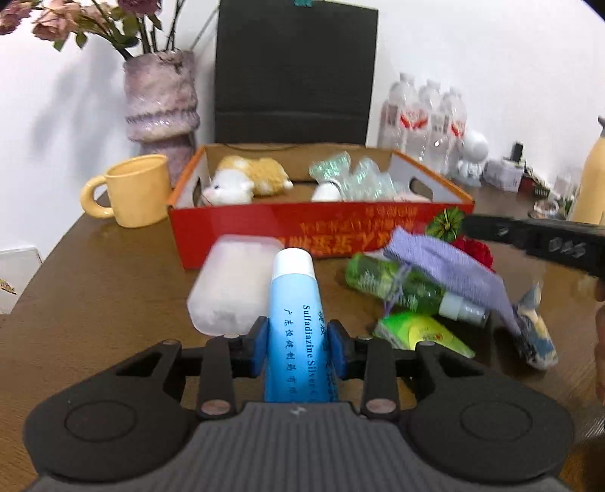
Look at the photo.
Query: I want to know how far the point at (79, 239) is from the camera. [mm]
Result: 304mm.
Query: Please give distance of the point at (418, 88) from the point at (531, 283). [mm]
Result: 464mm.
Query: What distance separates the point at (123, 321) from the camera, in mm?
Result: 204mm.
Query: Would you say the point at (418, 88) is behind the point at (531, 283), depth-wise, from the camera's view? Reply YES or NO.
Result: YES.
